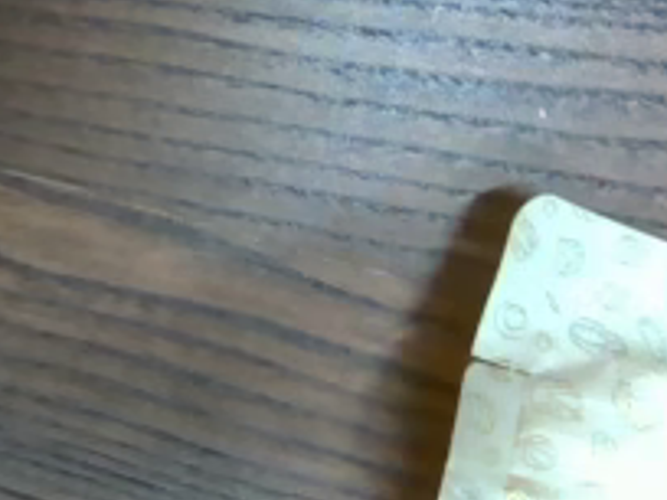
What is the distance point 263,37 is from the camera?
170mm

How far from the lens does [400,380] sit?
185 millimetres

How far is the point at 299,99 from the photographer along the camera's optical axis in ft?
0.566

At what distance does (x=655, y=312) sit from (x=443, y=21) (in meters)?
0.055

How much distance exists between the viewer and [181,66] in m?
0.168

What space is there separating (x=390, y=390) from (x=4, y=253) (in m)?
0.068

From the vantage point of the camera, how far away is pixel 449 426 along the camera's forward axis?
0.188 meters

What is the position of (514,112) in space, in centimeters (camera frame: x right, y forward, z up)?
(2.8, 17.9, 2.2)

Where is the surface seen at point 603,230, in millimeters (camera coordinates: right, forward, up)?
(40, 175, 3)

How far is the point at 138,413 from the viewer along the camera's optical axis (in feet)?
0.584

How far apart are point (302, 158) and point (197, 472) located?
56 mm

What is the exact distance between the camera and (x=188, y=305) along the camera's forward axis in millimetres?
176

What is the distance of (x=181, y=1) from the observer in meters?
0.166

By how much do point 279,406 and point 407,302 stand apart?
0.090ft

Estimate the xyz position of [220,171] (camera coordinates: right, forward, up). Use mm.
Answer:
(-19, 172, 13)

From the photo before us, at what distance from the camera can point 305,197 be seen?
176mm

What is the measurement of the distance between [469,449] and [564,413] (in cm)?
1.5
